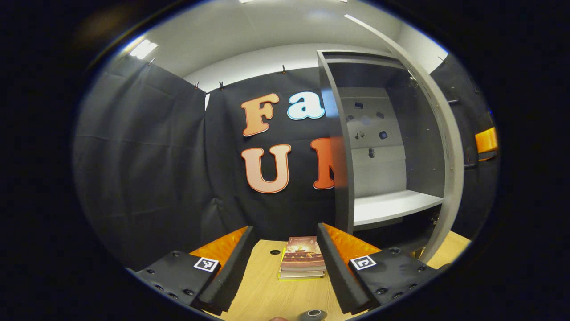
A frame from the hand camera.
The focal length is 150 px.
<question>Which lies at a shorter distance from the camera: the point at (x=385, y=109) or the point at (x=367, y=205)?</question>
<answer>The point at (x=367, y=205)</answer>
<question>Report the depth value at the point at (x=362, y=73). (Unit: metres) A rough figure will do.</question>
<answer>About 0.43 meters</answer>
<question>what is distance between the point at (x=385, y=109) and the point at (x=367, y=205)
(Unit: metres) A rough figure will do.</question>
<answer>About 0.54 meters</answer>
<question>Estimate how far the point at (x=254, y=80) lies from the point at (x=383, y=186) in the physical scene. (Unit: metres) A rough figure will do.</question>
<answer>About 1.14 meters</answer>
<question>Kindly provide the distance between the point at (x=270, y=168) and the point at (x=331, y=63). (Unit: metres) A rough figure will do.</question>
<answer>About 0.66 meters</answer>
